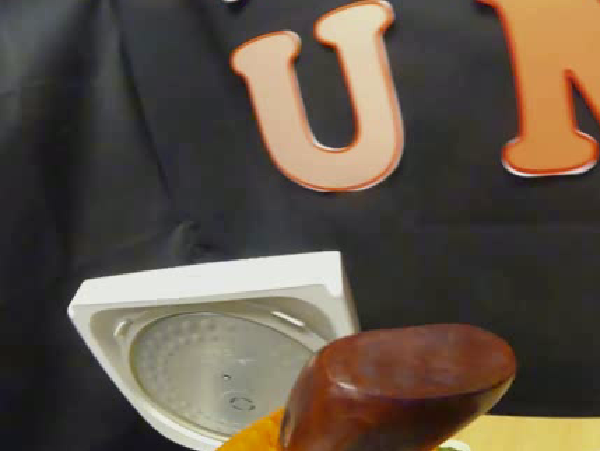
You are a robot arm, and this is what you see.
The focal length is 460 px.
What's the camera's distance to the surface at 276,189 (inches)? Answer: Around 32.6 inches
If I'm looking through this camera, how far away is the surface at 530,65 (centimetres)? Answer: Around 47.5 centimetres
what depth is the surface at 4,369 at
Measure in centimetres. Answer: Around 63.6 centimetres
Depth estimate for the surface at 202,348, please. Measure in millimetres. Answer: Around 337 millimetres
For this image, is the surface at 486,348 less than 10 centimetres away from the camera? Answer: Yes
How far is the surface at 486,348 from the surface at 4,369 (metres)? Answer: Around 0.842 metres
